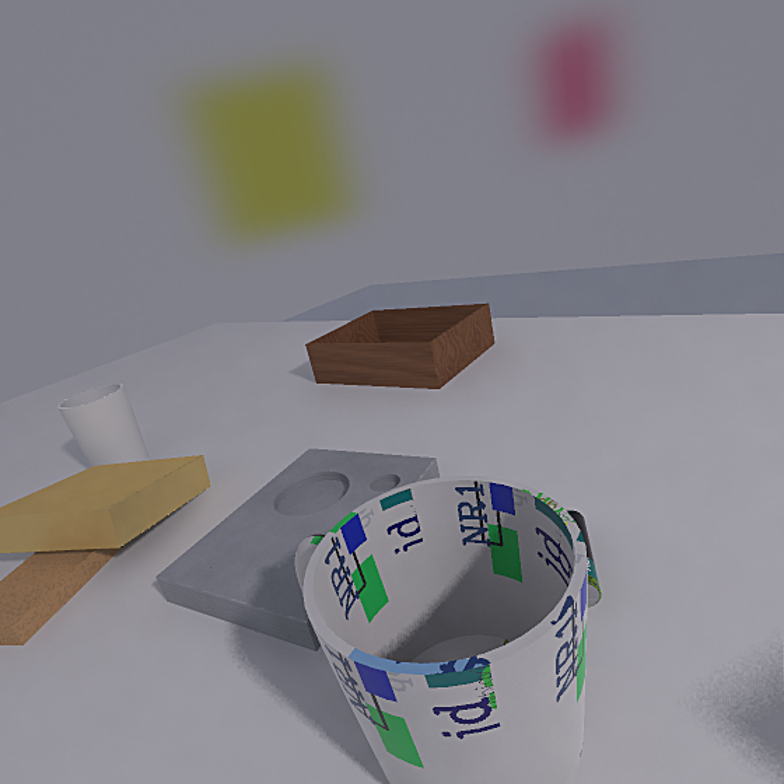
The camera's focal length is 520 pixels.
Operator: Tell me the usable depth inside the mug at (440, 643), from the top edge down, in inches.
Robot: 3
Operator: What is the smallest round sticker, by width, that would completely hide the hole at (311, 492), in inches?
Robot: 2
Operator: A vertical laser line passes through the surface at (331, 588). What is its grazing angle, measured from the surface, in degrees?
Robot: 4
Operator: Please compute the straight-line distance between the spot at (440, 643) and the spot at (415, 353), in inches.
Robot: 12
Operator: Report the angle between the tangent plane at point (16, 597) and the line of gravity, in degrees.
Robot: 90
